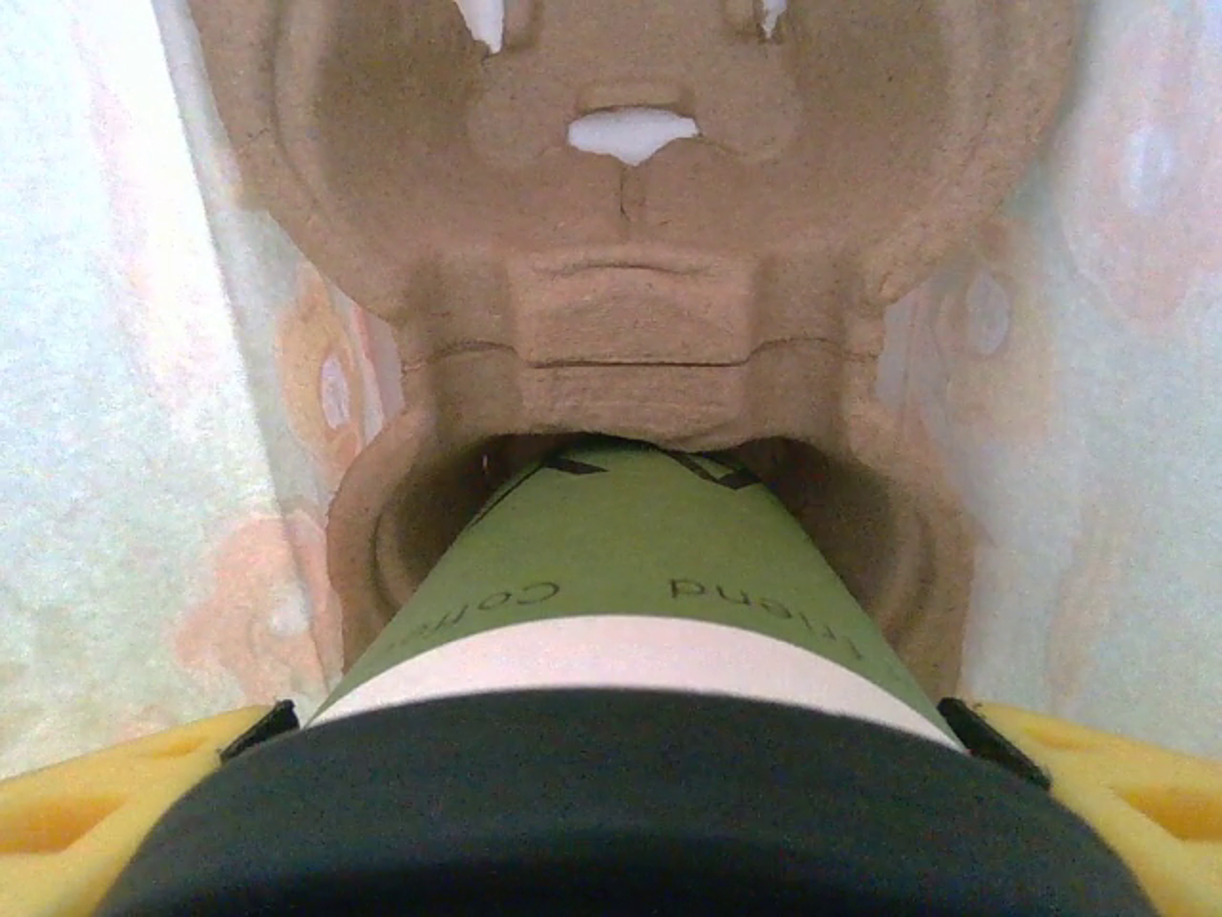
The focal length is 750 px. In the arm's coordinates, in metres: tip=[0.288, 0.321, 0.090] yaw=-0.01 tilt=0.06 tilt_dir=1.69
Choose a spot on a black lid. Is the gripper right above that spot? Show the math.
Black lid: at (611, 822)
Spot straight below the gripper: (613, 486)
Error right in the image ≈ 0.000 m
Error up in the image ≈ 0.026 m (measured in the arm's xy plane; from this camera angle, the point appears below the landing spot)
Image right, in the arm's axes = (cos(yaw), sin(yaw)) = (cos(-0.01), sin(-0.01)) = (1.000, -0.010)
Image up, in the arm's axes = (-sin(yaw), cos(yaw)) = (0.010, 1.000)
Move = error right × image right + error up × image up = 0.000 × (1.000, -0.010) + 0.026 × (0.010, 1.000) = (0.000, 0.026) m
Goal = tip + move = (0.288, 0.321) + (0.000, 0.026) = (0.288, 0.347) m
Distance to move = √(0.000² + 0.026²) = 0.026 m
Lined up (within 0.02 m)? 0.026 ≥ 0.02, so no
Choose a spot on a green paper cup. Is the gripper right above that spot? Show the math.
Green paper cup: at (631, 554)
Spot straight below the gripper: (613, 486)
Error right in the image ≈ 0.002 m
Error up in the image ≈ 0.023 m (measured in the arm's xy plane; from this camera angle, the point appears below the landing spot)
Image right, in the arm's axes = (cos(yaw), sin(yaw)) = (cos(-0.01), sin(-0.01)) = (1.000, -0.010)
Image up, in the arm's axes = (-sin(yaw), cos(yaw)) = (0.010, 1.000)
Move = error right × image right + error up × image up = 0.002 × (1.000, -0.010) + 0.023 × (0.010, 1.000) = (0.002, 0.023) m
Goal = tip + move = (0.288, 0.321) + (0.002, 0.023) = (0.290, 0.344) m
Distance to move = √(0.002² + 0.023²) = 0.023 m
Lined up (within 0.02 m)? 0.023 ≥ 0.02, so no
